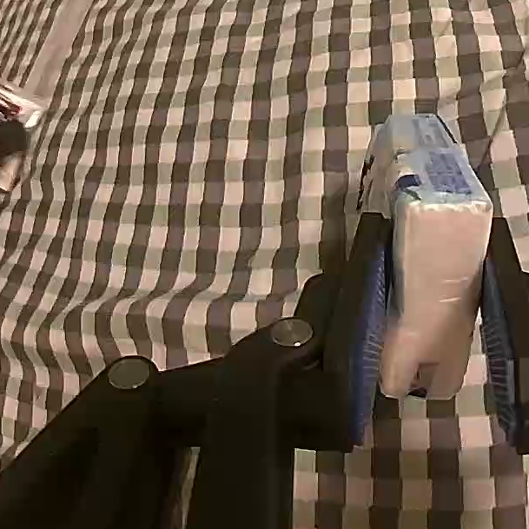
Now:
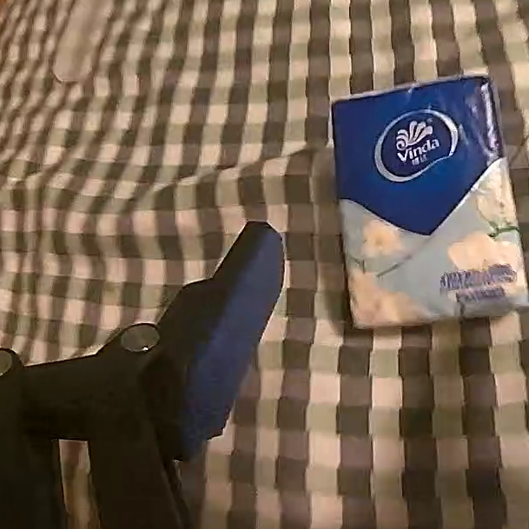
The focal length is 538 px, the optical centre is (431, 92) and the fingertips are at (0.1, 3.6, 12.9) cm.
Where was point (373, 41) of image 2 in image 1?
[267, 166]
